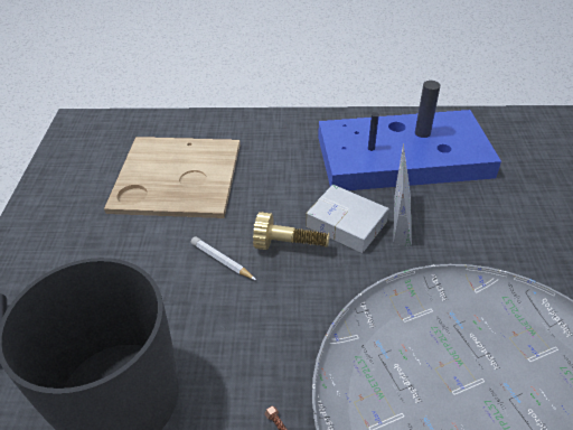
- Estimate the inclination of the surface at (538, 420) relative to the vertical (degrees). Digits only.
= 90
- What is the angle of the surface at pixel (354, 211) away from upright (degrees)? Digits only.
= 90
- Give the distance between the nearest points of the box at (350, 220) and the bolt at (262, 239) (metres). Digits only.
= 0.01
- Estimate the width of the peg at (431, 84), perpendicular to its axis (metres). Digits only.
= 0.02
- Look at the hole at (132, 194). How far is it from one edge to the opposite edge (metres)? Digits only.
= 0.03
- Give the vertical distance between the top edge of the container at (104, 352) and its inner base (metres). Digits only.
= 0.11
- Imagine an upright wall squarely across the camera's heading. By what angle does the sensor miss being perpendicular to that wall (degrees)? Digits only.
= 45
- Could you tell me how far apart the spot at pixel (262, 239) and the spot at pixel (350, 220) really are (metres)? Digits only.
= 0.10
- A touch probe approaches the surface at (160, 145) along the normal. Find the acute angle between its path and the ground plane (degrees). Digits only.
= 90
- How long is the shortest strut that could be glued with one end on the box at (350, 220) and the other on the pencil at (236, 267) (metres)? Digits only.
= 0.09
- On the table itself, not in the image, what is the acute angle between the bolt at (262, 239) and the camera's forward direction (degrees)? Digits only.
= 77
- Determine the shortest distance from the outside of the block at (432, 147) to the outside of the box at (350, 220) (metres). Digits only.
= 0.01
